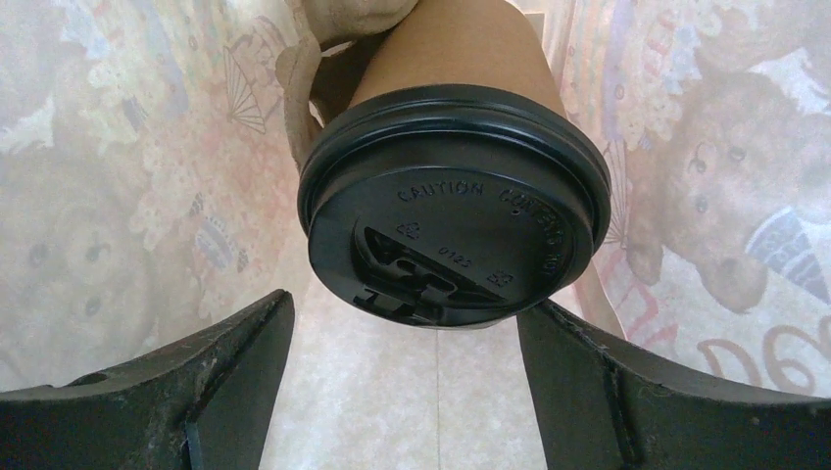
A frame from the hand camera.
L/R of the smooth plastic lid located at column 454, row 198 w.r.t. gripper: right
